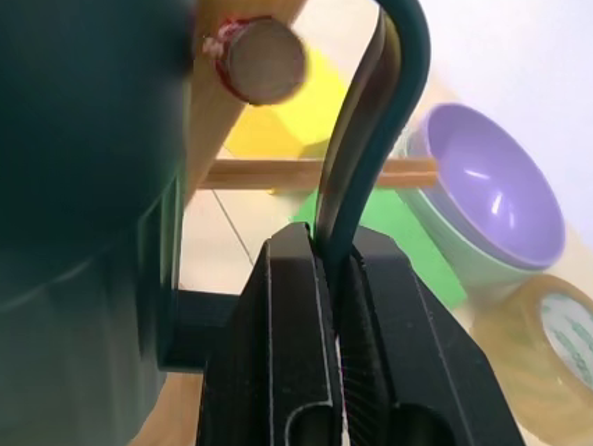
Question: How far away from the viewer does the purple bowl at (493, 184) sit?
Answer: about 0.43 meters

Question: How far does the camera sit from the surface at (120, 420)?
Answer: about 0.09 meters

Question: What's the depth of the surface at (504, 410) in this frame?
Answer: about 0.06 meters

Question: Next: the surface at (464, 183) or the surface at (345, 128), which is closer to the camera?
Answer: the surface at (345, 128)

Question: Check if the surface at (386, 307) is closer to camera than the surface at (425, 135).
Answer: yes

